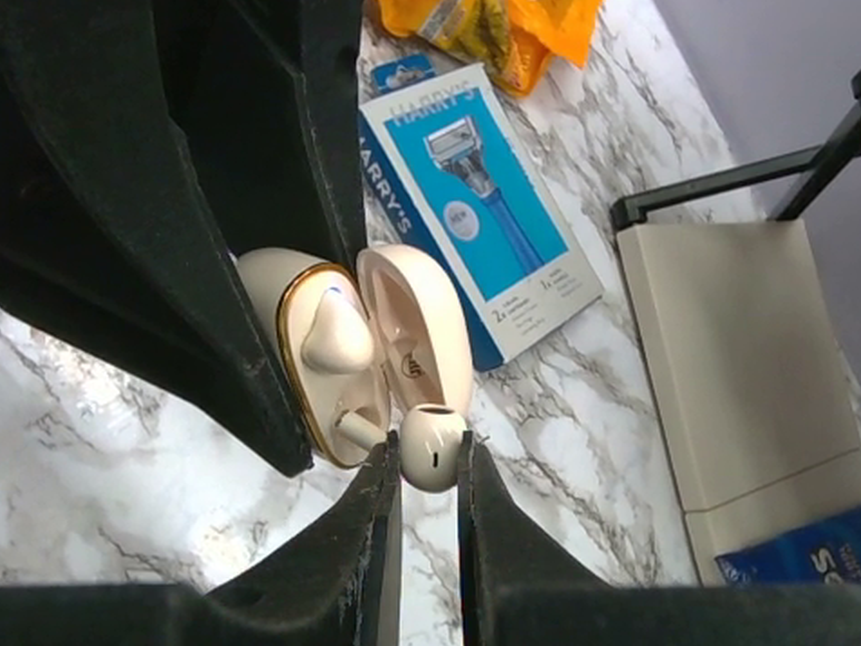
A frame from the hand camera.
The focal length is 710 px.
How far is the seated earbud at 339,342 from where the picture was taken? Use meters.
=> about 0.143 meters
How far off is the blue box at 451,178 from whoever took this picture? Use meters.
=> about 0.474 meters
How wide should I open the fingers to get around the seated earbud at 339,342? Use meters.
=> about 0.013 meters
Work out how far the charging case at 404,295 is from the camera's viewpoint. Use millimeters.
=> about 146 millimeters
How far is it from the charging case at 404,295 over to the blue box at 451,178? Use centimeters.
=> about 34.6 centimeters
